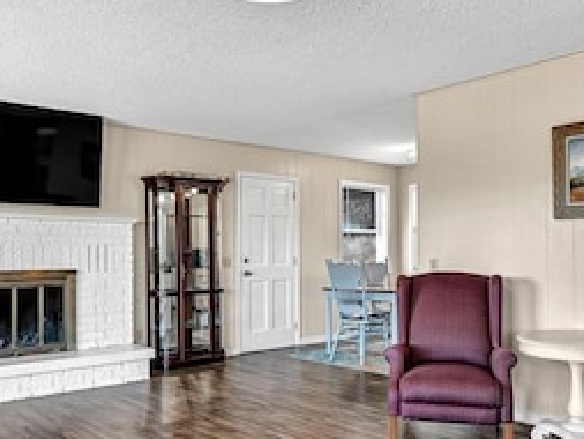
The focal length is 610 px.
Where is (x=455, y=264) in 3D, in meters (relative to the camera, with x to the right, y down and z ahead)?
(1.24, 0.36, 4.62)

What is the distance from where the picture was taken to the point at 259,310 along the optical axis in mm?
7062

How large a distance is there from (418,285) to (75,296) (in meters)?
3.14

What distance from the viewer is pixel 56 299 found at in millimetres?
5427

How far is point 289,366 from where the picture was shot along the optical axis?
6079 mm

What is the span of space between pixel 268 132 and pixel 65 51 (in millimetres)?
2777

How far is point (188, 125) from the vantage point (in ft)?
20.1

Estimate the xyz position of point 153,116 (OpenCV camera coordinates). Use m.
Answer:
(-1.26, -0.91, 5.72)

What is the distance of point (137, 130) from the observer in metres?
6.26

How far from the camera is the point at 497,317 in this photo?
12.2ft

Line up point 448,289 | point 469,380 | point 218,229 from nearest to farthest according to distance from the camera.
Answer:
1. point 469,380
2. point 448,289
3. point 218,229

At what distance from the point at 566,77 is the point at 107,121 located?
400 cm

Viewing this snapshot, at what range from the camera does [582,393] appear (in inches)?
132

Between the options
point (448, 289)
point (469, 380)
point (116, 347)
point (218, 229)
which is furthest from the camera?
point (218, 229)

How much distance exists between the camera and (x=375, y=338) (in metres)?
7.74

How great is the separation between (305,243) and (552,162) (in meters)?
3.94

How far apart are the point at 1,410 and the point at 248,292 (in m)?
3.05

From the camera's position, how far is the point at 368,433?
3.79 m

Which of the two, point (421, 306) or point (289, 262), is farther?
point (289, 262)

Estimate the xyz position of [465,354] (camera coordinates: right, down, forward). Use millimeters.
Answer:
(1087, 857, 3775)

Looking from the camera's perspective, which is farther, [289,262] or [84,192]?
[289,262]

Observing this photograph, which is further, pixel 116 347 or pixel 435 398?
pixel 116 347

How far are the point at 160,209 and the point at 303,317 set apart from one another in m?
2.36
